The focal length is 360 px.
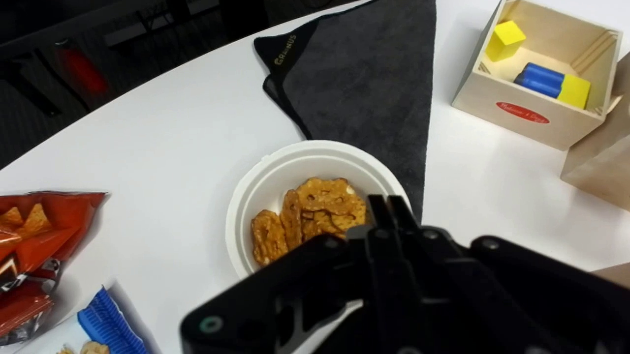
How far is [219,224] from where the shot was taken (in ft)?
1.170

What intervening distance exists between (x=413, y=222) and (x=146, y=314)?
0.282m

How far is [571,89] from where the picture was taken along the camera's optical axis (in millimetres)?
396

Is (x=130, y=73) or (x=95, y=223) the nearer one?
(x=95, y=223)

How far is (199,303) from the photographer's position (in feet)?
1.073

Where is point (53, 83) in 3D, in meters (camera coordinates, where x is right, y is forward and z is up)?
(-0.967, 1.325, 0.349)

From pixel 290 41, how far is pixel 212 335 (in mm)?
416

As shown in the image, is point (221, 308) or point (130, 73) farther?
point (130, 73)

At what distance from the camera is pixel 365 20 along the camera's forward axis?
1.503 ft

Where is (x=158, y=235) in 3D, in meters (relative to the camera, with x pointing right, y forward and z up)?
(-0.155, 0.351, -0.056)

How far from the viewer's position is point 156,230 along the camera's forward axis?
13.87 inches

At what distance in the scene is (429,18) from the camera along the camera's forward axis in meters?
0.452

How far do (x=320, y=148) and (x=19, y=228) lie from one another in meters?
0.282

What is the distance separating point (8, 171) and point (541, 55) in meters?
0.620

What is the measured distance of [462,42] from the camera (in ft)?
1.508

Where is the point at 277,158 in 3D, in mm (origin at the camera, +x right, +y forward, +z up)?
(-35, 318, 18)

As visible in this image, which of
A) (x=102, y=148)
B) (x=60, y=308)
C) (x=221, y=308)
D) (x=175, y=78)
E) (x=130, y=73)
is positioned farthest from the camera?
(x=130, y=73)

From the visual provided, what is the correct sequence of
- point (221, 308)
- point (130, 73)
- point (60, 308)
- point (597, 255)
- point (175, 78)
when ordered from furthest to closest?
point (130, 73) > point (175, 78) > point (597, 255) > point (60, 308) > point (221, 308)

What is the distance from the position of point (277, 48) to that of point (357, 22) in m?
0.109

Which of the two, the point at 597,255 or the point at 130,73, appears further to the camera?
the point at 130,73

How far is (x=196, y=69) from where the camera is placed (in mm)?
432

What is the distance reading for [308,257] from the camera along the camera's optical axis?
112 millimetres

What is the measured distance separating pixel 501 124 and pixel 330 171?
0.212 m
